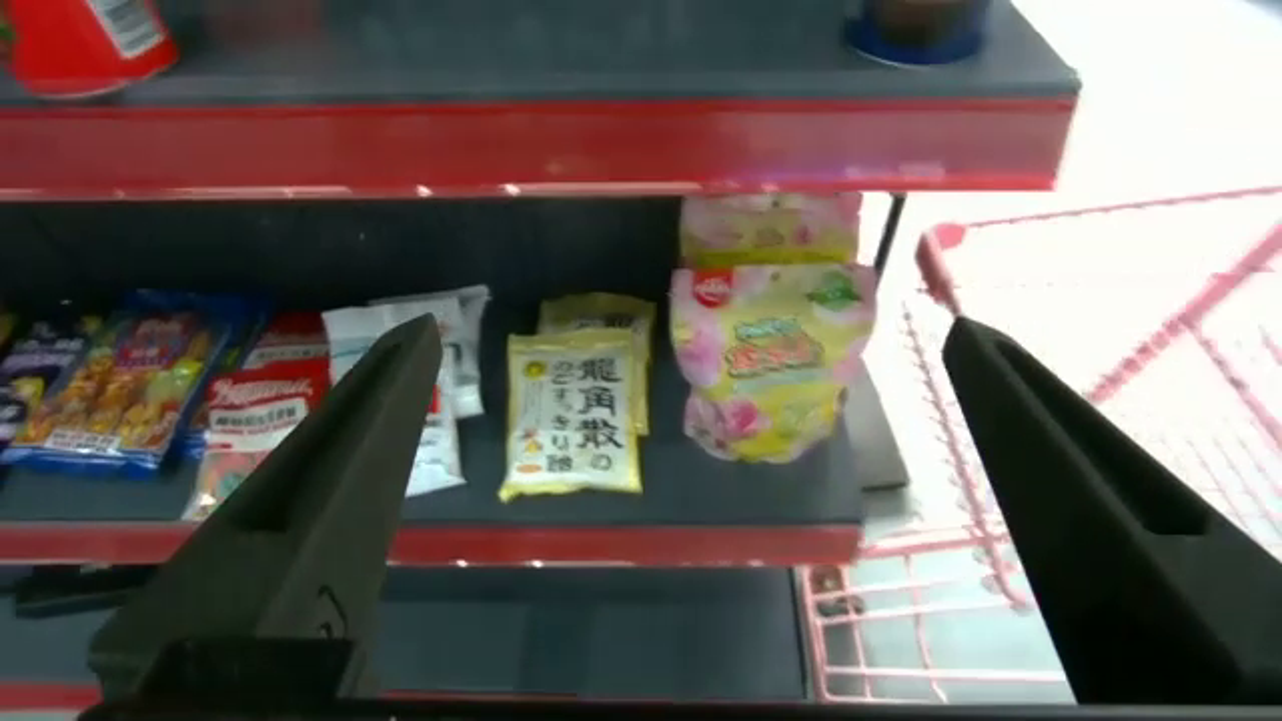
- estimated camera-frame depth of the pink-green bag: 54.3 cm
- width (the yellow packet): 11.6 cm
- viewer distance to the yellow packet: 64.6 cm
